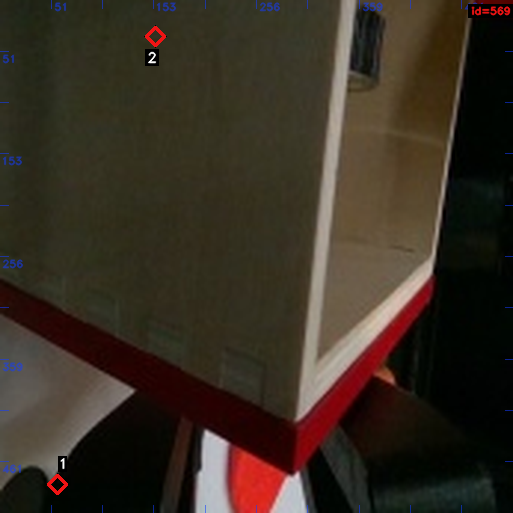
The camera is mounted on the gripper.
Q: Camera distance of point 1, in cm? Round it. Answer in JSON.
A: {"result_cm": 7}
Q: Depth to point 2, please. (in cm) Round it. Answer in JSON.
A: {"result_cm": 7}
